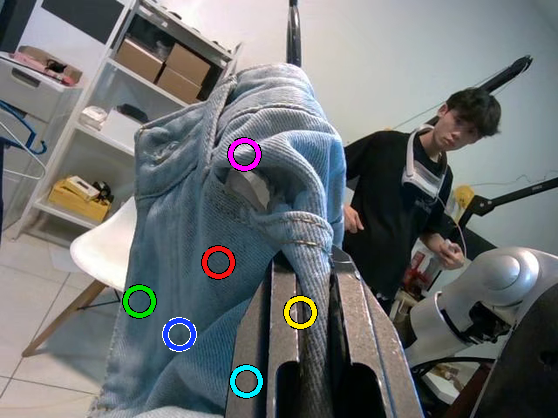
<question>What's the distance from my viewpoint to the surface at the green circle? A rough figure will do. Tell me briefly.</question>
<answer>Roughly 17 cm from the viewpoint.</answer>
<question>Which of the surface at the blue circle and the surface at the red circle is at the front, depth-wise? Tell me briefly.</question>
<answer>the surface at the red circle</answer>
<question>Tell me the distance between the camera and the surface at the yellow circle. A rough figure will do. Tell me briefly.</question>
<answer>Roughly 7 cm.</answer>
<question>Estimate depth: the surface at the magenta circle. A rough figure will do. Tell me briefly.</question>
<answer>Estimated at 11 cm.</answer>
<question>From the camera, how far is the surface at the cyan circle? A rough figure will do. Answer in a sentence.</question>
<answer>That's 6 cm.</answer>
